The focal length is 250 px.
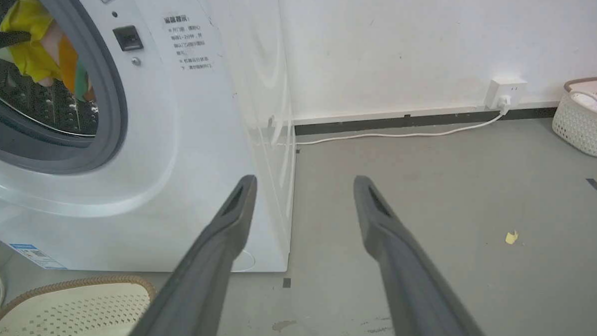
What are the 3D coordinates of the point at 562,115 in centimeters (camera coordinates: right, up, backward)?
(82.4, 16.3, -72.8)

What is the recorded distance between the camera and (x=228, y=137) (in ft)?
0.928

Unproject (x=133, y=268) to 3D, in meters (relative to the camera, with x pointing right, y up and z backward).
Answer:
(-0.368, -0.225, -0.535)

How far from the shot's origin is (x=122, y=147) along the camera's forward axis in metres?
0.329

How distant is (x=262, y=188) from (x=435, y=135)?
0.709 meters

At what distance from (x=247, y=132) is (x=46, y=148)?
0.366m

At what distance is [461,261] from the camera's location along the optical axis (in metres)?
0.513

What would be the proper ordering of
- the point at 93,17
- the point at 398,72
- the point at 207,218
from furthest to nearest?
the point at 398,72, the point at 207,218, the point at 93,17

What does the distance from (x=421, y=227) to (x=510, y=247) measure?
18.5cm

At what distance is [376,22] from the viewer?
663mm

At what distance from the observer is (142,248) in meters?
0.468

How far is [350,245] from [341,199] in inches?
5.52

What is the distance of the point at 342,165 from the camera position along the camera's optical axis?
0.772m

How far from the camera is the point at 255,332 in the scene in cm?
45.9

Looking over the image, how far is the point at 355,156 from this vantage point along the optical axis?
79.6cm

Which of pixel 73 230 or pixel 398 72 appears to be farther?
pixel 398 72

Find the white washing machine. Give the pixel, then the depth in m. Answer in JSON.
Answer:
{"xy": [194, 155], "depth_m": 0.303}

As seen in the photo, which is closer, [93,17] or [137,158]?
[93,17]

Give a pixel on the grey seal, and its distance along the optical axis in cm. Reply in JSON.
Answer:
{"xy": [113, 105], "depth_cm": 28.2}
